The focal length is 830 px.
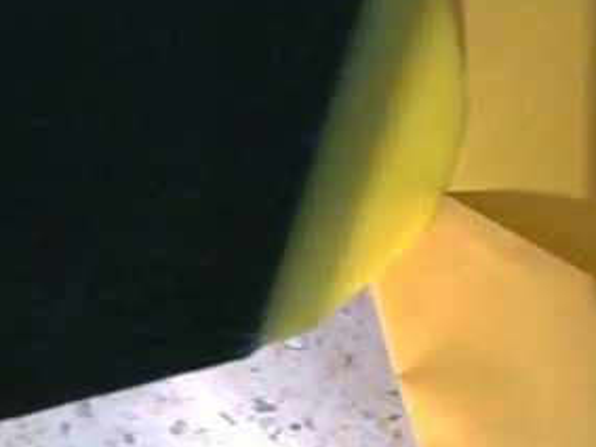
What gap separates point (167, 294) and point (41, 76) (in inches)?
0.64

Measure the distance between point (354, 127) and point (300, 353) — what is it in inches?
3.57

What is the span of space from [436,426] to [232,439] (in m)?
0.039

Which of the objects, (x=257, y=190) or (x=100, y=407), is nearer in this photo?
(x=257, y=190)

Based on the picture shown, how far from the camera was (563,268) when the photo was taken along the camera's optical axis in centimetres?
12.6

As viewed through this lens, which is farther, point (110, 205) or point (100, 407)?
point (100, 407)

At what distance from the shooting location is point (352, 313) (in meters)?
0.144

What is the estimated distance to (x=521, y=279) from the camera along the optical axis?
128 millimetres

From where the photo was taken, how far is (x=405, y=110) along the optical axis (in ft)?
0.214

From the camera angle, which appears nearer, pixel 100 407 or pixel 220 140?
pixel 220 140

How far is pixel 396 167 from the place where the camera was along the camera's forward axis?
6.7 cm

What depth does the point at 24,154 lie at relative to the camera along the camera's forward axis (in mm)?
51

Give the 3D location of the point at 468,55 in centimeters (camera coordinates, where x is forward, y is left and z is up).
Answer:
(13.8, -2.9, 2.9)

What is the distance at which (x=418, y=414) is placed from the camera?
135 mm

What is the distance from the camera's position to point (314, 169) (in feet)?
0.203

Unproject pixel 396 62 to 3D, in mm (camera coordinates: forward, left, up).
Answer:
(63, -8, 12)

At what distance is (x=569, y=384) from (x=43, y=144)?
97 millimetres

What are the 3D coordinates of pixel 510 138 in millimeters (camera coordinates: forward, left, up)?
(133, -35, 14)

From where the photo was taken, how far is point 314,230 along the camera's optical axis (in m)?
0.063

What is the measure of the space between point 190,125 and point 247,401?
0.338ft

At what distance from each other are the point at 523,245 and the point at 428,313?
0.063 ft
